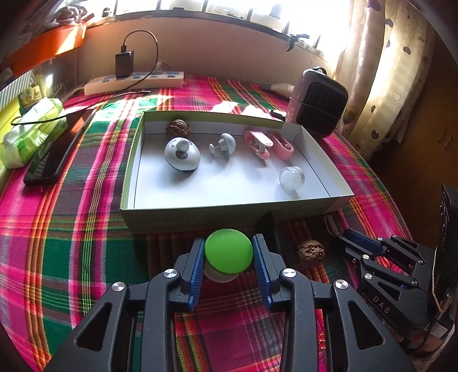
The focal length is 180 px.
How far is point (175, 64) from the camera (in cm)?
40.9
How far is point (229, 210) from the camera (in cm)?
12.7
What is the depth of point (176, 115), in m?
0.199
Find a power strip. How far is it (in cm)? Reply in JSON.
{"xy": [164, 79], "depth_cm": 31.4}
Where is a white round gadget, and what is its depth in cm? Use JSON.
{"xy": [226, 144], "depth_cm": 19.8}
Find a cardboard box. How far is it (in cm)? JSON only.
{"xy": [231, 190], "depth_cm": 18.1}
